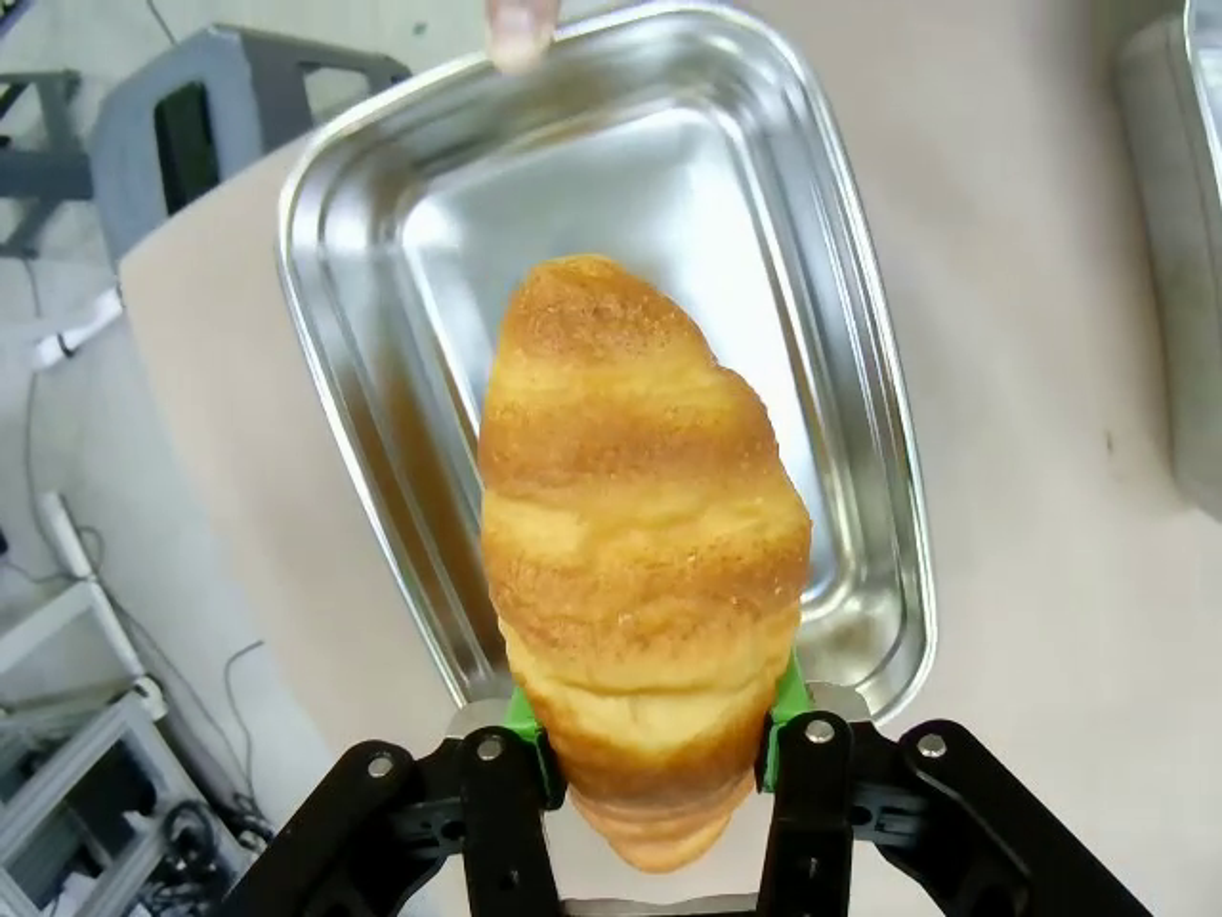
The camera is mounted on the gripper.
the bread width, estimated: 5 cm
